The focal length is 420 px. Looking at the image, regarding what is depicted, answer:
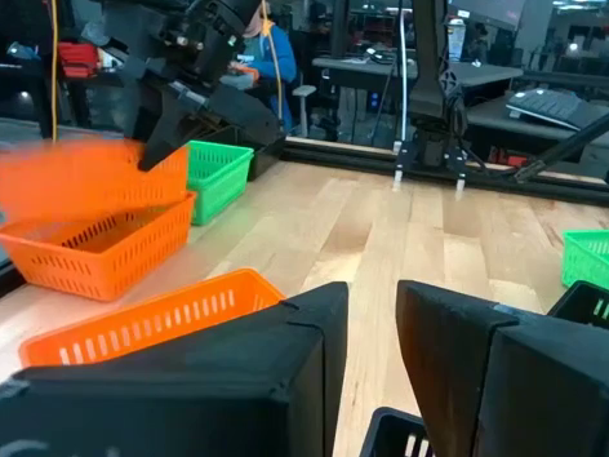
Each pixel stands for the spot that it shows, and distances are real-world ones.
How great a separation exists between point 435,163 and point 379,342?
0.458 meters

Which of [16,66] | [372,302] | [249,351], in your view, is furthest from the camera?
[16,66]

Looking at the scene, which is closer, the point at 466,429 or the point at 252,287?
the point at 466,429

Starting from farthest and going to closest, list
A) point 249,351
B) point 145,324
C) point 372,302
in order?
point 372,302 → point 145,324 → point 249,351

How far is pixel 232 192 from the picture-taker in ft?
2.272

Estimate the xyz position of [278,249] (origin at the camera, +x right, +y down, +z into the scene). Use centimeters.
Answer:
(-3.4, 2.9, 56.8)

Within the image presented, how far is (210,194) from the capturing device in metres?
0.616

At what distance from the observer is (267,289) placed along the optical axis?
0.366 metres

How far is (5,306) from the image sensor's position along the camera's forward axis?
1.448 feet

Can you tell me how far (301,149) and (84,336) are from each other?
661mm

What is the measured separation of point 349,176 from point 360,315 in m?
0.472

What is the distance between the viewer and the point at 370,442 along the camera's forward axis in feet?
0.678

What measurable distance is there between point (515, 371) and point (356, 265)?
19.22 inches

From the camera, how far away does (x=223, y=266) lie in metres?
0.526

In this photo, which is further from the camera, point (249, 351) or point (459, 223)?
point (459, 223)

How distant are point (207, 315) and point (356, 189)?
19.58 inches

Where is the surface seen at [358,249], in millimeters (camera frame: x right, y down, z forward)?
(75, 29, 575)

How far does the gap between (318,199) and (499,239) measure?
1.021ft

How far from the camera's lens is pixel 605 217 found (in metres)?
0.725

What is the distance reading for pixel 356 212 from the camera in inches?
27.48

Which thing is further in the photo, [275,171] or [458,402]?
[275,171]

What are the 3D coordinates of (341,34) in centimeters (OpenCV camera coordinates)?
(11.9, -61.7, 131.9)

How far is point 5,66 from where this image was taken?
2514 mm
